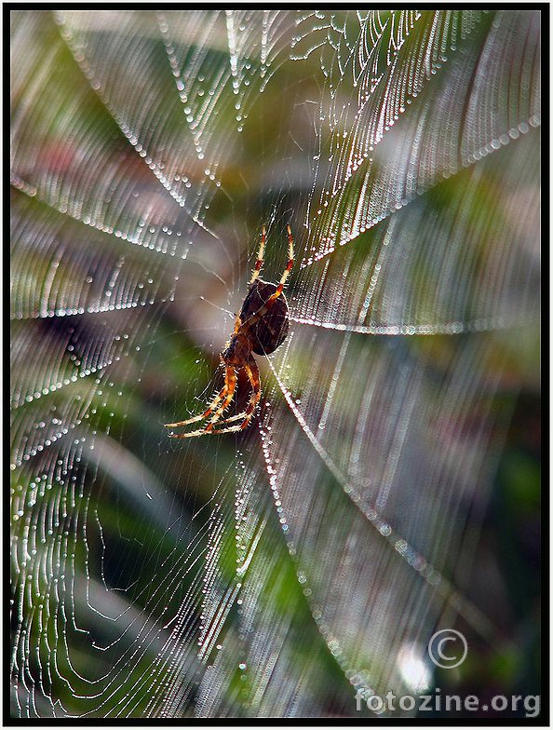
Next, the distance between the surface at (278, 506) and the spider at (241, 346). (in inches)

0.9 in.

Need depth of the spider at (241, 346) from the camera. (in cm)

16.5 cm.

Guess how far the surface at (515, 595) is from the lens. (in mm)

154 mm.

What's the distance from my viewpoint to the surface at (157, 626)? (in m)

0.163 m.

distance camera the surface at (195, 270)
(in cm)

17.4 cm.

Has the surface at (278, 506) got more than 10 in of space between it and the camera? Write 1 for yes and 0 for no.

0

